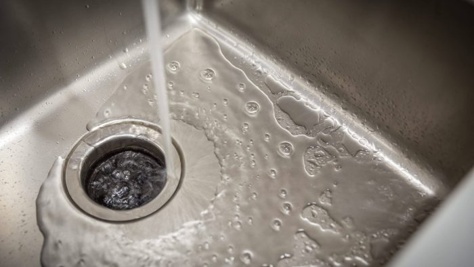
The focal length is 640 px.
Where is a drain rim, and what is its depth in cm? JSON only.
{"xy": [94, 150], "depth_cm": 60.9}
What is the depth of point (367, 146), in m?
0.635
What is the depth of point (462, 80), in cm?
55.7
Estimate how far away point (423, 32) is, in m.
0.560
